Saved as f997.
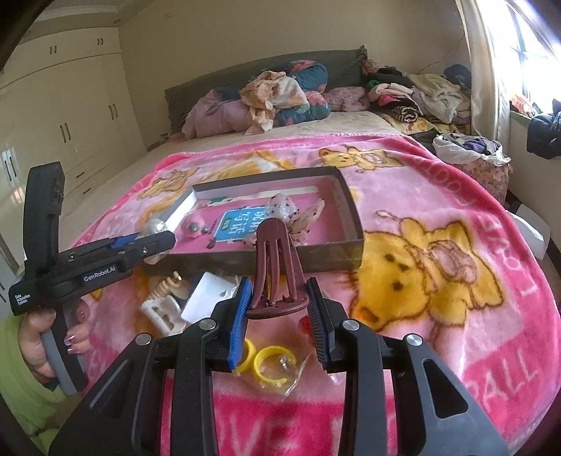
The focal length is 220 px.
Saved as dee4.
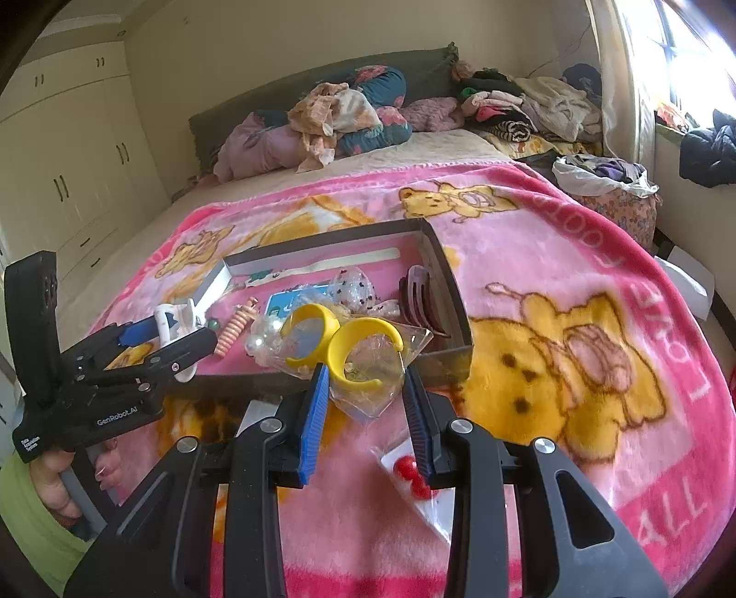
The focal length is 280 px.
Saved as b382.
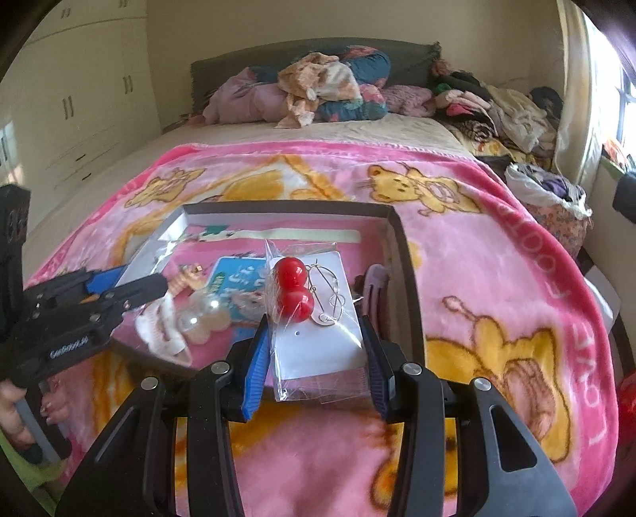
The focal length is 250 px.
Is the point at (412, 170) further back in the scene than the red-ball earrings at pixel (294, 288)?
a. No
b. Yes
b. Yes
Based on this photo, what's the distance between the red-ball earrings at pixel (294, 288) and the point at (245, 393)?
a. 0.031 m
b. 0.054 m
b. 0.054 m
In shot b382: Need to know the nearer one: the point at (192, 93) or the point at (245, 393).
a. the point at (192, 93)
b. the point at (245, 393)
b. the point at (245, 393)
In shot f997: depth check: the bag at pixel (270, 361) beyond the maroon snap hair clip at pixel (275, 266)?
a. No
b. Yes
b. Yes
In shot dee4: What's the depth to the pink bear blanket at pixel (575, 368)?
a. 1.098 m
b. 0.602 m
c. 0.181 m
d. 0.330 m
c. 0.181 m
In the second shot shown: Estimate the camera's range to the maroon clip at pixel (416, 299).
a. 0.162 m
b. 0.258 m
b. 0.258 m
